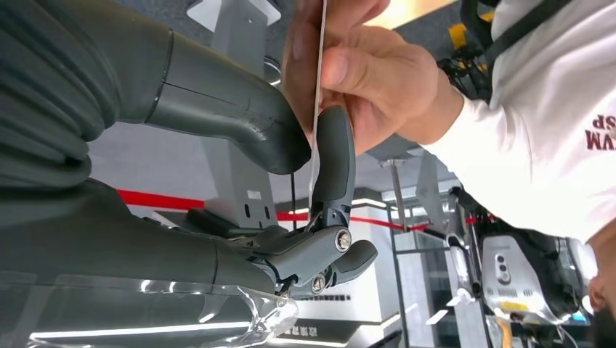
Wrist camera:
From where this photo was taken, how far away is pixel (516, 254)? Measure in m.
It's 1.39 meters away.
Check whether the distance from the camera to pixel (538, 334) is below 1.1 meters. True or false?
false
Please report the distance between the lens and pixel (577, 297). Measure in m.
Roughly 1.28 meters from the viewpoint.
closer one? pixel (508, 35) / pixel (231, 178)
Pretty sure it's pixel (508, 35).
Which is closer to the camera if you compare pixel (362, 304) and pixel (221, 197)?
It's pixel (221, 197).
